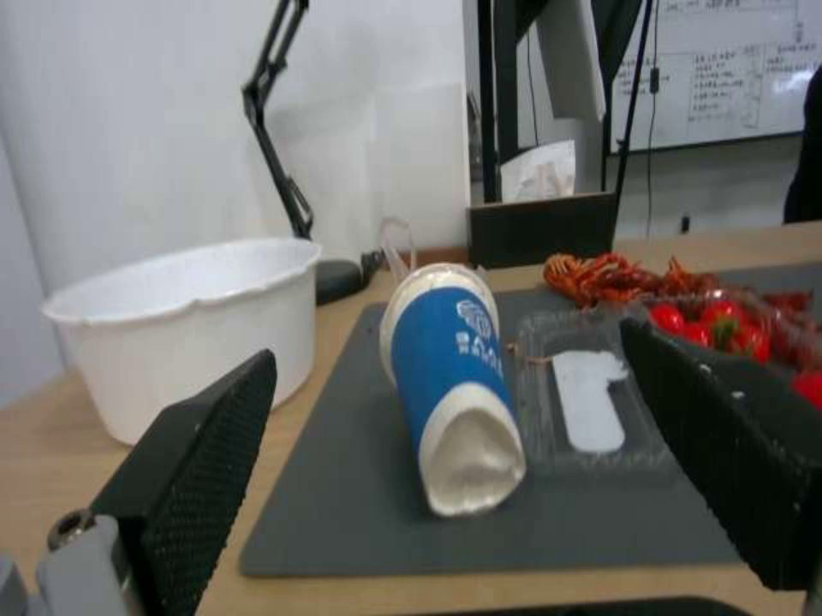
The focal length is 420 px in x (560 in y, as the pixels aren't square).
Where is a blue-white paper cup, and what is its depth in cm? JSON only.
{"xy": [441, 352], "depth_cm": 24.8}
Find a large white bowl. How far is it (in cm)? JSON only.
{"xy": [152, 328], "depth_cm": 29.3}
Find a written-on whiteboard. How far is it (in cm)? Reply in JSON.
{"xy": [741, 61], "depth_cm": 229.9}
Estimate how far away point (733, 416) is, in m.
0.08
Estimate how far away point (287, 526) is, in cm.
24.8
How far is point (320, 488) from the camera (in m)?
0.28
